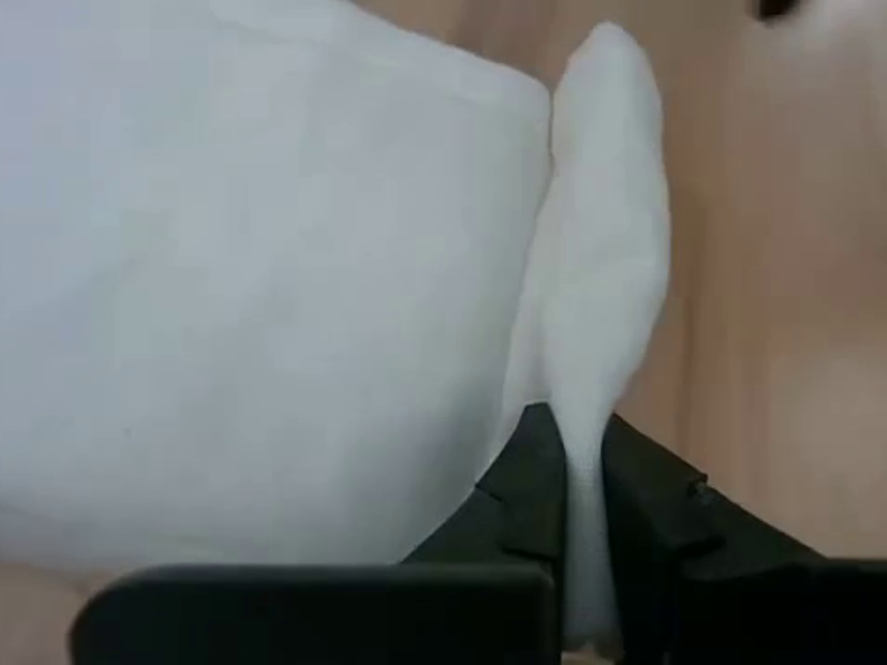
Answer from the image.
Determine whether the gripper is lined up with the soft white cloth napkin near x=272, y=266 to a tolerance of 0.04 m.
[A] Yes
[B] No
[B]
